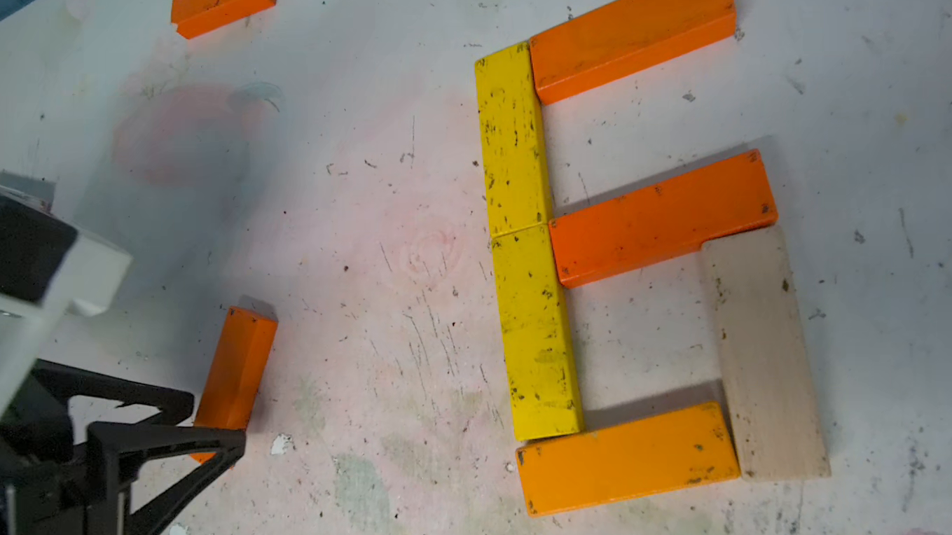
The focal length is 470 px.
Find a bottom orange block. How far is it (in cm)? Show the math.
Pixel: (667, 452)
Endpoints: (522, 485), (729, 438)
Size in the image = sqrt((729 - 522)**2 + (485 - 438)**2) = 212 px
Physical size ~ 8.6 cm
Distance from the camera = focal length * physical size / size in the image = 470 * 8.6 / 212 = 19.1 cm
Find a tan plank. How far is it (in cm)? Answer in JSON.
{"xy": [747, 266], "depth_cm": 18.6}
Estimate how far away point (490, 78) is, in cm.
24.2
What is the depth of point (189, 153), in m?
0.352
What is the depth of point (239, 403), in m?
0.283
